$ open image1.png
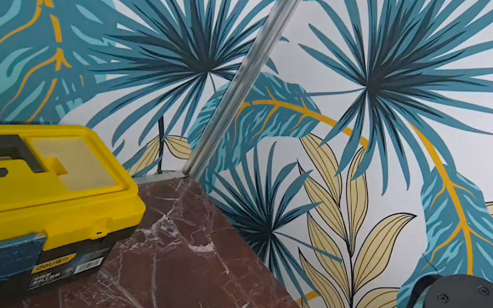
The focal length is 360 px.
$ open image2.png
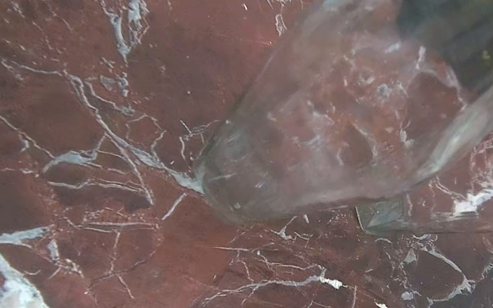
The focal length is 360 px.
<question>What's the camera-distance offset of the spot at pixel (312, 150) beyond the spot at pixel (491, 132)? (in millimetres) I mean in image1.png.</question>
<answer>227 millimetres</answer>
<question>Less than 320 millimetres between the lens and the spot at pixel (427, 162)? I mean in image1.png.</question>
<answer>Nope</answer>
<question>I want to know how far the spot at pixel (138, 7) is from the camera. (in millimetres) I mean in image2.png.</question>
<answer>274 millimetres</answer>
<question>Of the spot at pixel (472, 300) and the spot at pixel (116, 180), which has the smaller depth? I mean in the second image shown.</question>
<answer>The spot at pixel (116, 180)</answer>
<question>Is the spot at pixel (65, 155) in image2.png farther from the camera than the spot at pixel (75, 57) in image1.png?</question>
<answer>Nope</answer>
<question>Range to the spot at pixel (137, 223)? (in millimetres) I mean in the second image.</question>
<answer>247 millimetres</answer>
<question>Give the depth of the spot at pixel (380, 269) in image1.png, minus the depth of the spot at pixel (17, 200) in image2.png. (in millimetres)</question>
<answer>516 millimetres</answer>
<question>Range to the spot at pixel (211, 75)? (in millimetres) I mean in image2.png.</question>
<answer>280 millimetres</answer>
